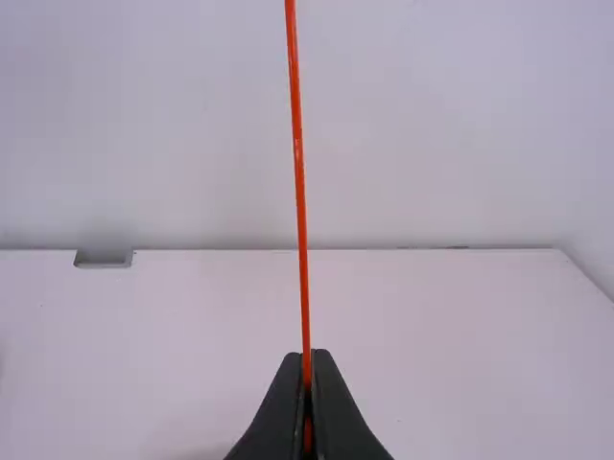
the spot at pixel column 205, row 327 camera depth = 0.43 meters
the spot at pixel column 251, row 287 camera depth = 0.50 meters
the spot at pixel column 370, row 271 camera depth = 0.57 meters
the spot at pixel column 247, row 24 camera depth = 0.37 meters
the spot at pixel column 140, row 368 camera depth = 0.38 meters
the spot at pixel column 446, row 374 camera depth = 0.46 meters
